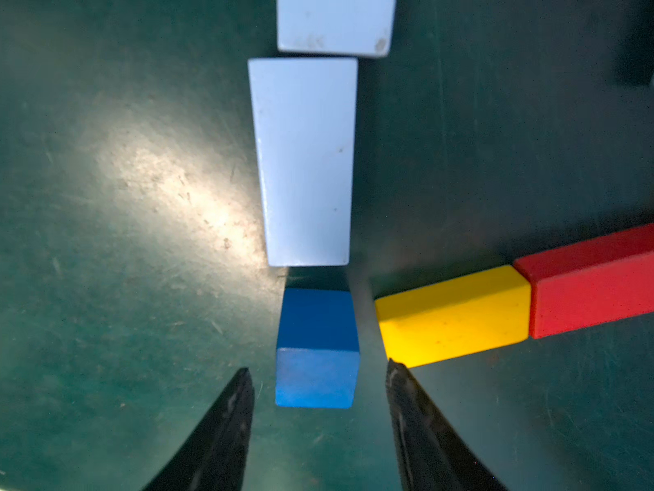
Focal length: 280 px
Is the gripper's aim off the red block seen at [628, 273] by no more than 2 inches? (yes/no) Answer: no
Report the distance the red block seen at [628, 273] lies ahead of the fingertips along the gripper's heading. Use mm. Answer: About 26 millimeters along the axis.
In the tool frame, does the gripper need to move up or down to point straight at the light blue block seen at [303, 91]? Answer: Go up.
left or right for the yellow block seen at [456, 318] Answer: Right, no doubt.
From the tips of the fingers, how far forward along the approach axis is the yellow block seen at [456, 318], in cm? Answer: I'd say 2.4 centimeters.
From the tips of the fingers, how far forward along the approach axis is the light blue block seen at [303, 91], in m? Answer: Approximately 0.023 meters.
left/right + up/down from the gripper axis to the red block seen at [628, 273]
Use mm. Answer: You'd move 113 millimeters to the right and 31 millimeters up.
